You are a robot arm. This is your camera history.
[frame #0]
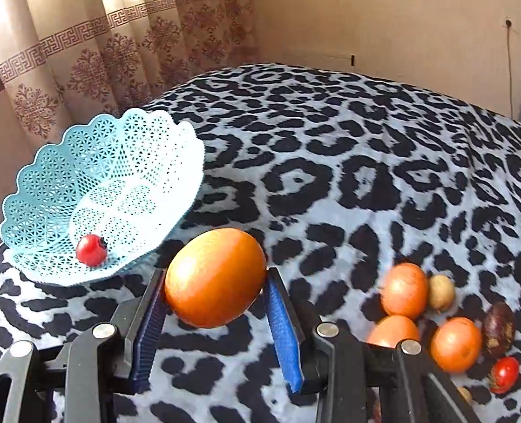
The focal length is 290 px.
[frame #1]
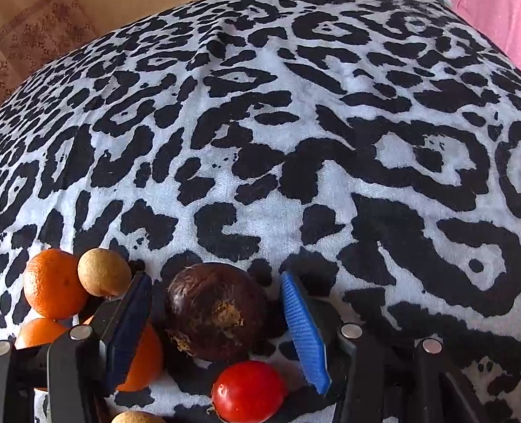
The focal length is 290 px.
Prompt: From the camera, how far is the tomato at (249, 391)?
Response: 8.8 centimeters.

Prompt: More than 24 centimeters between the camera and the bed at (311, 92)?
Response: No.

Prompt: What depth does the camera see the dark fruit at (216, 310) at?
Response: 10.4 centimeters.

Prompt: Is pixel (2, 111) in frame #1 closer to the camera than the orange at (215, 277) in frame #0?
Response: No.

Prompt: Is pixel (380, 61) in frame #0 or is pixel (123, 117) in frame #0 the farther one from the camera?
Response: Pixel (380, 61) in frame #0.

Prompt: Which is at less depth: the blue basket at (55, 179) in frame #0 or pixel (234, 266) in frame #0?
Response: Pixel (234, 266) in frame #0.

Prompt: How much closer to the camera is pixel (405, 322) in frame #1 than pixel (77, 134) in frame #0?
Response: 17.4 centimeters.

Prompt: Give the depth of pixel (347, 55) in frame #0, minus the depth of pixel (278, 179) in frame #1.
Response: 123.9 centimeters.

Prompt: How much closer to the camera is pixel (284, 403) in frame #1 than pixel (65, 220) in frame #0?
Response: 16.0 centimeters.

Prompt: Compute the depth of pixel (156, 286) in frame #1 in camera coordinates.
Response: 13.7 centimeters.

